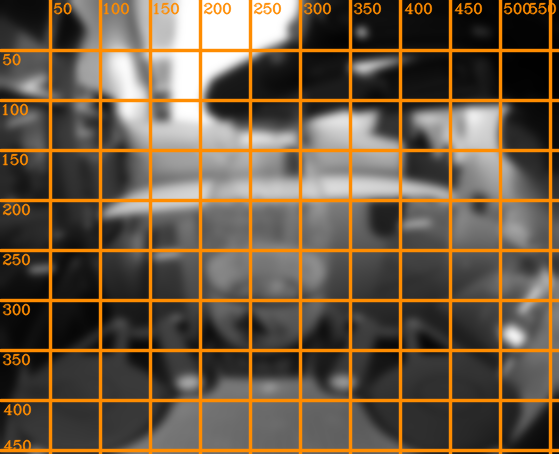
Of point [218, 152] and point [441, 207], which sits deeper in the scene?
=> point [218, 152]
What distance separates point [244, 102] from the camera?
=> around 83mm
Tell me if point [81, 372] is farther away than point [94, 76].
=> nope
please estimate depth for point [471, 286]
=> around 260mm
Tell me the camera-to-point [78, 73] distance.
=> around 1210mm
